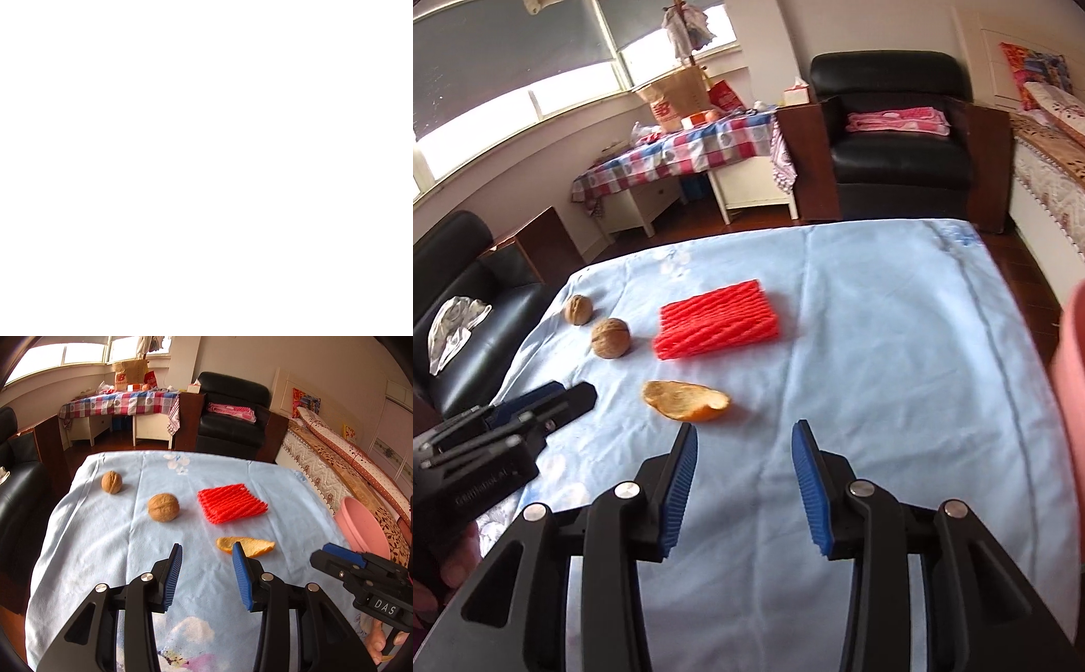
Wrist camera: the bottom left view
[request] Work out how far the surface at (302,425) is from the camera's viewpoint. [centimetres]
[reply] Around 125.7 centimetres
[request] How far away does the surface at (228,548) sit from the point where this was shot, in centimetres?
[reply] Around 17.5 centimetres
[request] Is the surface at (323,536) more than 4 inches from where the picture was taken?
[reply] Yes
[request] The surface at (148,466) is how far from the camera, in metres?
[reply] Around 0.267 metres
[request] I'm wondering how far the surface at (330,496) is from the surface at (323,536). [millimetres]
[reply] Around 662 millimetres
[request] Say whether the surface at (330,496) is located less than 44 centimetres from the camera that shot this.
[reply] No
